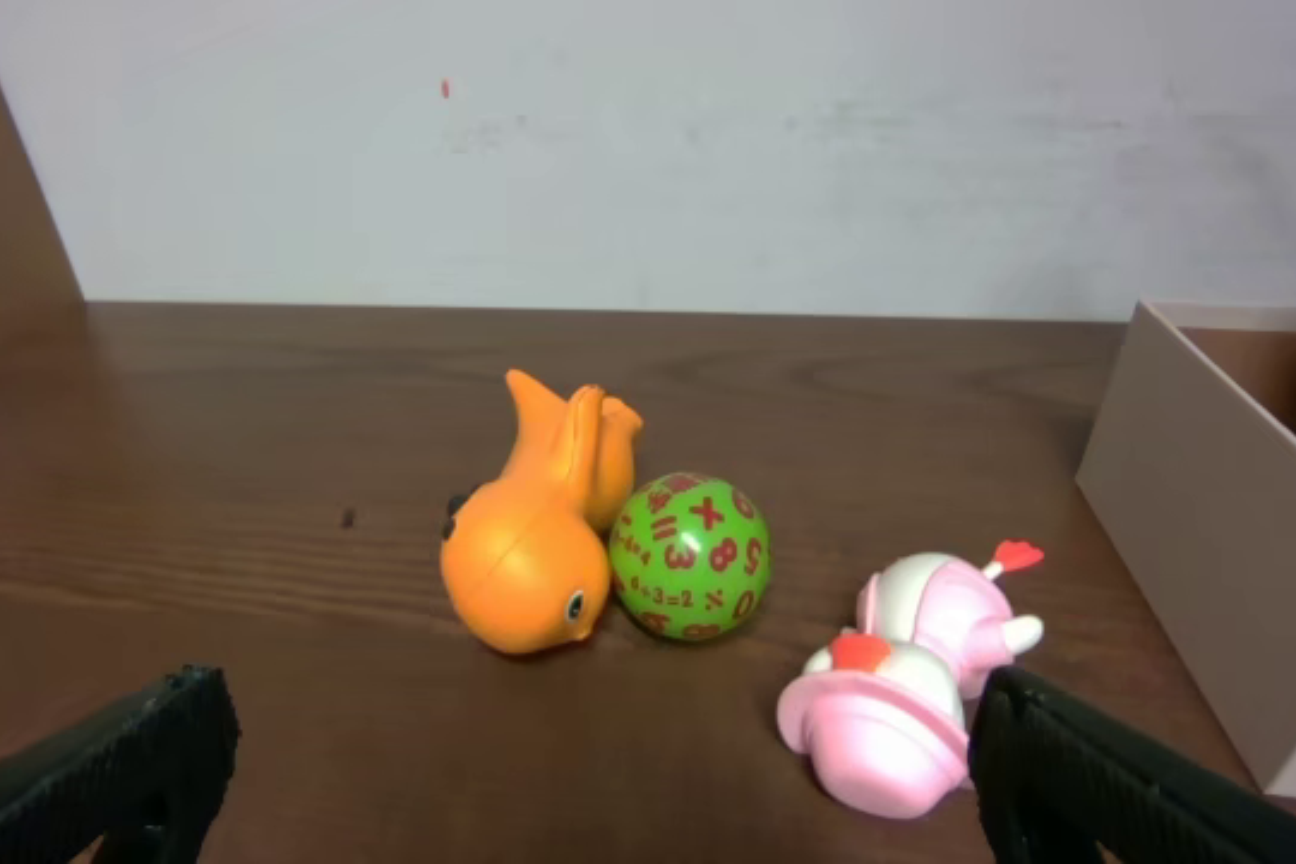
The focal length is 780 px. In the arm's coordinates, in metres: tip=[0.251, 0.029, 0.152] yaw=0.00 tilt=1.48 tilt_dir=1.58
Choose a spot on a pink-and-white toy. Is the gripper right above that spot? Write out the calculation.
Pink-and-white toy: at (867, 711)
Spot straight below the gripper: below the image
Offset right in the image ~ 0.085 m
Offset up in the image ~ 0.100 m
Image right, in the arm's axes = (cos(yaw), sin(yaw)) = (cos(0.00), sin(0.00)) = (1.000, 0.000)
Image up, in the arm's axes = (-sin(yaw), cos(yaw)) = (0.000, 1.000)
Move = offset right * image right + offset up * image up = 0.085 * (1.000, 0.000) + 0.100 * (0.000, 1.000) = (0.085, 0.100) m
New position = tip + move = (0.251, 0.029) + (0.085, 0.100) = (0.336, 0.129) m
Distance to move = sqrt(0.085**2 + 0.100**2) = 0.131 m
Lined up (within 0.02 m)? 0.131 >= 0.02, so no
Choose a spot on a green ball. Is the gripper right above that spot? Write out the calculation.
Green ball: at (692, 531)
Spot straight below the gripper: below the image
Offset right in the image ~ 0.036 m
Offset up in the image ~ 0.170 m
Image right, in the arm's axes = (cos(yaw), sin(yaw)) = (cos(0.00), sin(0.00)) = (1.000, 0.000)
Image up, in the arm's axes = (-sin(yaw), cos(yaw)) = (0.000, 1.000)
Move = offset right * image right + offset up * image up = 0.036 * (1.000, 0.000) + 0.170 * (0.000, 1.000) = (0.036, 0.170) m
New position = tip + move = (0.251, 0.029) + (0.036, 0.170) = (0.287, 0.199) m
Distance to move = sqrt(0.036**2 + 0.170**2) = 0.174 m
Lined up (within 0.02 m)? 0.174 >= 0.02, so no
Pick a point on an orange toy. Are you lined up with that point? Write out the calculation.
Orange toy: at (522, 555)
Spot straight below the gripper: below the image
Offset right in the image ~ -0.029 m
Offset up in the image ~ 0.164 m
Image right, in the arm's axes = (cos(yaw), sin(yaw)) = (cos(0.00), sin(0.00)) = (1.000, 0.000)
Image up, in the arm's axes = (-sin(yaw), cos(yaw)) = (0.000, 1.000)
Move = offset right * image right + offset up * image up = -0.029 * (1.000, 0.000) + 0.164 * (0.000, 1.000) = (-0.029, 0.164) m
New position = tip + move = (0.251, 0.029) + (-0.029, 0.164) = (0.222, 0.193) m
Distance to move = sqrt((-0.029)**2 + 0.164**2) = 0.167 m
Lined up (within 0.02 m)? 0.167 >= 0.02, so no
